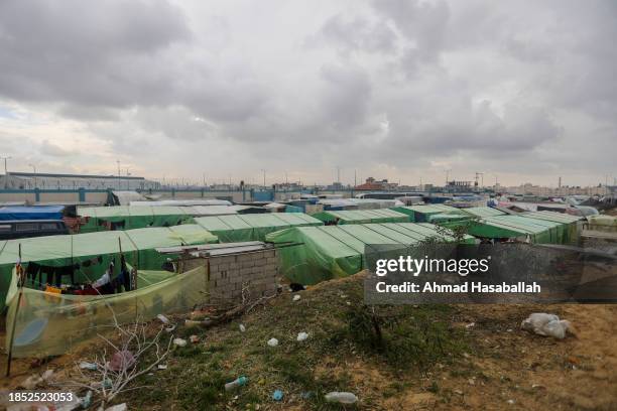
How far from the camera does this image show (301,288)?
9.55 meters

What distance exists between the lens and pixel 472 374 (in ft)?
15.3

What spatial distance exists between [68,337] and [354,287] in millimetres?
6066

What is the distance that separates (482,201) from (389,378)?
37053 mm

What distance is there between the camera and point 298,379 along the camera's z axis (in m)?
4.54

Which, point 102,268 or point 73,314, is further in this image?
point 102,268

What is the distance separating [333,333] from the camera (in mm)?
5676

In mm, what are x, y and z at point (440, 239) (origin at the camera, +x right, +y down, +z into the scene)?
(4566, 1172, 11055)

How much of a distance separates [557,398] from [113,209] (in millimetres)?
19771

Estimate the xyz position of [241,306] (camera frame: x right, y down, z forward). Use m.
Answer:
(-1.54, 2.32, 7.30)

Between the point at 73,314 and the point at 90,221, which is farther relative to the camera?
the point at 90,221

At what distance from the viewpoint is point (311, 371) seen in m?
4.73

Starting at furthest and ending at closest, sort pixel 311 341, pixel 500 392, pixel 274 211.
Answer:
pixel 274 211
pixel 311 341
pixel 500 392

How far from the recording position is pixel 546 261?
1167cm

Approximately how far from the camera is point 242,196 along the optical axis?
44.5 m

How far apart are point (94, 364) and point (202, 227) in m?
8.31

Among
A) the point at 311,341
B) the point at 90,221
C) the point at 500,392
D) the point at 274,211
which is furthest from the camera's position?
the point at 274,211

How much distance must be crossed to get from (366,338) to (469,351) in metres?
1.75

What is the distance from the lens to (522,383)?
447cm

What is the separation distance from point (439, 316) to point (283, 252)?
5948mm

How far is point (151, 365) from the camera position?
503 cm

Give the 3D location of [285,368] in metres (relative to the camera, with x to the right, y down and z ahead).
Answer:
(-0.34, 2.45, 4.80)

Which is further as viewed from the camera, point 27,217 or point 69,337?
point 27,217
